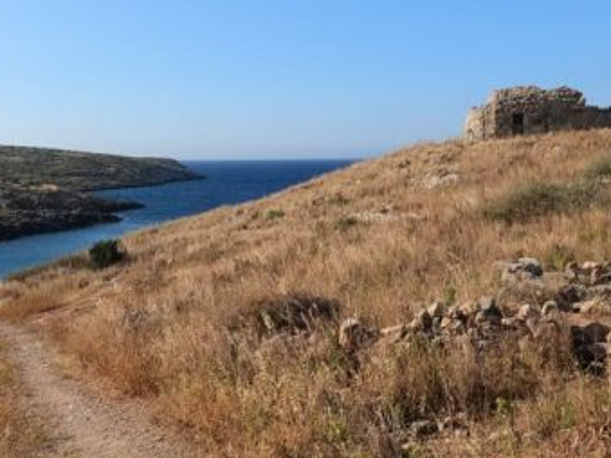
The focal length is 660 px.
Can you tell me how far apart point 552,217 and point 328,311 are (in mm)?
5849

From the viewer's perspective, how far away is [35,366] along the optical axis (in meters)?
10.1

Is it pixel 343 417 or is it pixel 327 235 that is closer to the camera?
pixel 343 417

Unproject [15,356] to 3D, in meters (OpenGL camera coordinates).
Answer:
(-5.11, -2.25, -11.36)

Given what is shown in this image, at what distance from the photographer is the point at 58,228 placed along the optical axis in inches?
2832

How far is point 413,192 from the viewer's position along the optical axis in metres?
21.8

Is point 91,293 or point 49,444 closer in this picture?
point 49,444

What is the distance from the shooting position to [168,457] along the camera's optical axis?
223 inches

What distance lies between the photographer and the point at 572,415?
452 centimetres

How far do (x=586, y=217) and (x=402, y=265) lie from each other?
364 centimetres

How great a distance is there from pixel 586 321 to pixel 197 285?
730 cm

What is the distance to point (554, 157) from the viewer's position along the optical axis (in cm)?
2136

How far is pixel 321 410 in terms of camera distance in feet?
17.7

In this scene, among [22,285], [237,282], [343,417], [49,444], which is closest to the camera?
[343,417]

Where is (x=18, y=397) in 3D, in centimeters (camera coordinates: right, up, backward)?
(-363, -214, -815)

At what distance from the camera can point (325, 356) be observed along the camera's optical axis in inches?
253

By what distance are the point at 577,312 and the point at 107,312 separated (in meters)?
7.94

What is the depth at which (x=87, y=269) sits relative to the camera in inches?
929

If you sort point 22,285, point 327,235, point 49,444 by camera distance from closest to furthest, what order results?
point 49,444 → point 327,235 → point 22,285

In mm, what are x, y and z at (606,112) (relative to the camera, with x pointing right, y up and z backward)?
(13583, 5184, -30397)

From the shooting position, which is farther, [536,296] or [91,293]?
[91,293]

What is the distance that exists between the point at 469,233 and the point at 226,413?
7.32m

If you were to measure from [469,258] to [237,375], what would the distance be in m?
4.81
